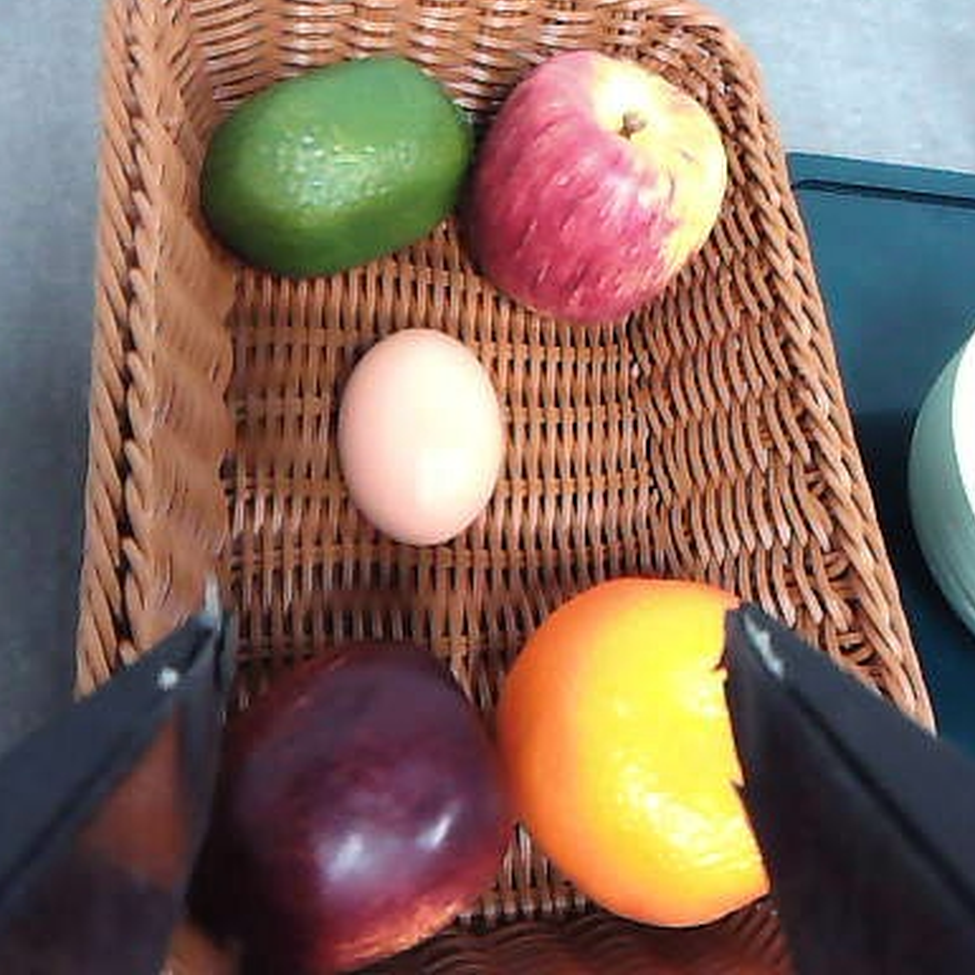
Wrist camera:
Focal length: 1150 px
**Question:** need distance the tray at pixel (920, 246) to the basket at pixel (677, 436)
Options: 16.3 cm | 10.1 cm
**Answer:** 16.3 cm

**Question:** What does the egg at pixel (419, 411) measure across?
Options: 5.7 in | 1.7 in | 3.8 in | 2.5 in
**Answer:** 1.7 in

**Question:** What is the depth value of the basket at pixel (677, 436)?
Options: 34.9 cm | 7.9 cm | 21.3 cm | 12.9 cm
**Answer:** 34.9 cm

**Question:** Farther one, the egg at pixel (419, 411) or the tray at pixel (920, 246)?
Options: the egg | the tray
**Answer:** the tray

